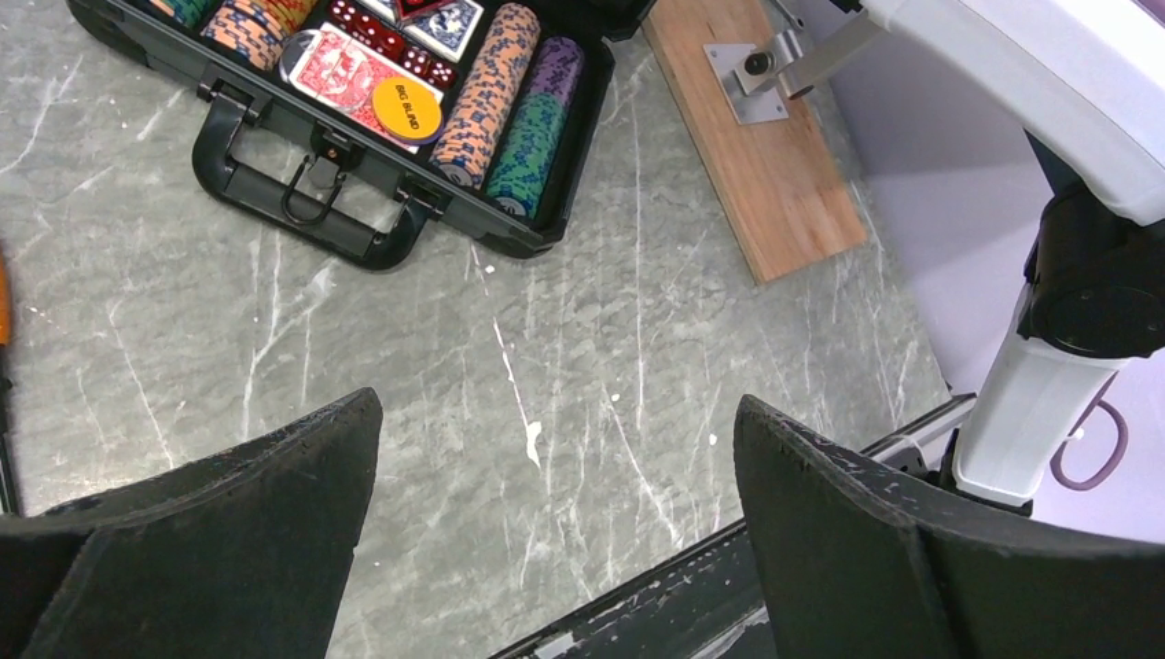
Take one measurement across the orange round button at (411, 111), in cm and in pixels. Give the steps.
True span ~ 4.6 cm
Edge pixels: (373, 96), (439, 123)
Apparent span = sqrt((439 - 373)**2 + (123 - 96)**2) = 71 px
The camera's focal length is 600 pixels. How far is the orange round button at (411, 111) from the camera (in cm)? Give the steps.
Distance from the camera = focal length * true span / apparent span = 600 * 4.6 / 71 = 38.9 cm
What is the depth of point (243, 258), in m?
0.362
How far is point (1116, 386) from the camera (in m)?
0.670
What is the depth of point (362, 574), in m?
0.350
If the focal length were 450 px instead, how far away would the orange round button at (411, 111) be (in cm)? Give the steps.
Distance from the camera = focal length * true span / apparent span = 450 * 4.6 / 71 = 29.2 cm
